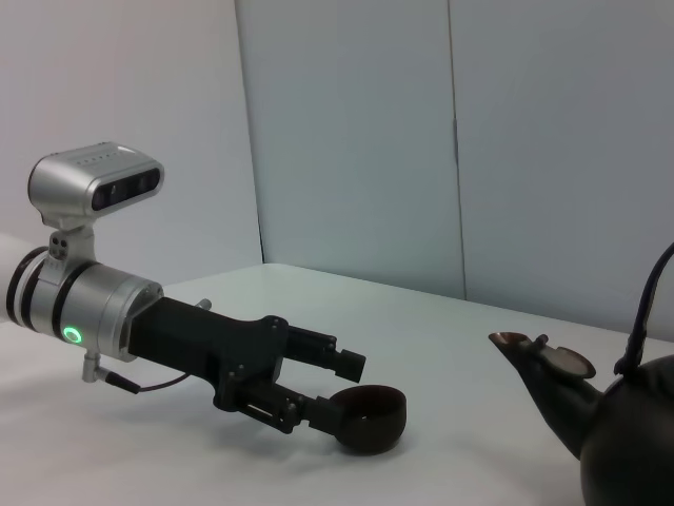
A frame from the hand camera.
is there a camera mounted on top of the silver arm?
Yes, a silver camera sits on a bracket above the arm.
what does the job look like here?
Handling a cup, probably for tea
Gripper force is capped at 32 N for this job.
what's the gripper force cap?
The gripper force is capped at 32 N.
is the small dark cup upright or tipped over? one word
Upright
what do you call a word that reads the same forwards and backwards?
It's called a palindrome.
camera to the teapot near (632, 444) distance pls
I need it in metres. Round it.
about 0.25 meters
